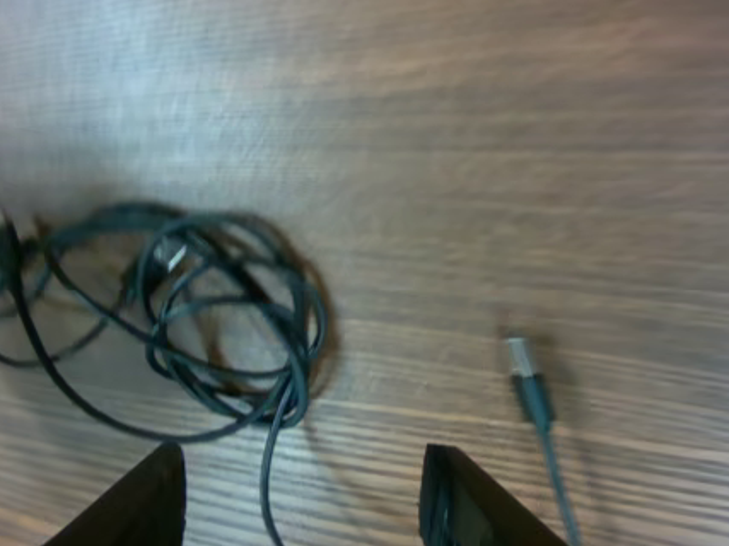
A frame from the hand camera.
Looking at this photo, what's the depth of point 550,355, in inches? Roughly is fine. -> 8 inches.
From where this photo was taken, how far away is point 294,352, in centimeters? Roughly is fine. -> It's roughly 22 centimeters from the lens.
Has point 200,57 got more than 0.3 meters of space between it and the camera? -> No.
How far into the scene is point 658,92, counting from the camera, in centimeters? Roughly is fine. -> Somewhere near 17 centimeters.
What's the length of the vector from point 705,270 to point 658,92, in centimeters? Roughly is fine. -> Around 6 centimeters, point to point.
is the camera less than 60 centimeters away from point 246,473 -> Yes.
